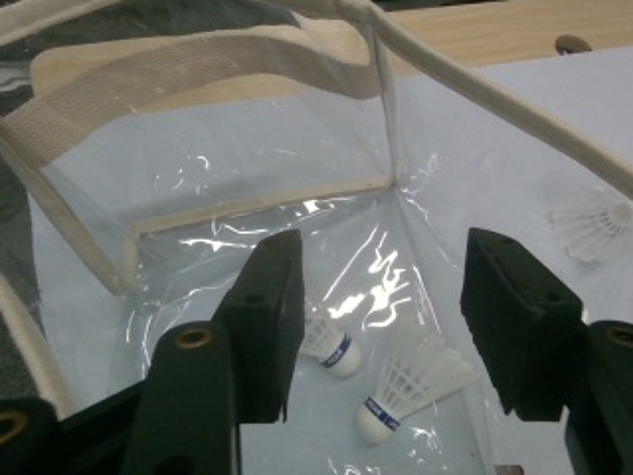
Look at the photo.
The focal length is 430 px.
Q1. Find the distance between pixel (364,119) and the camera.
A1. ~37.6cm

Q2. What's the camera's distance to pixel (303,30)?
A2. ~19.3cm

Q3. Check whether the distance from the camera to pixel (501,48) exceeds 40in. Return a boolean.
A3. False

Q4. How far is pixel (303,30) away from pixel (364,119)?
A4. ~18.9cm

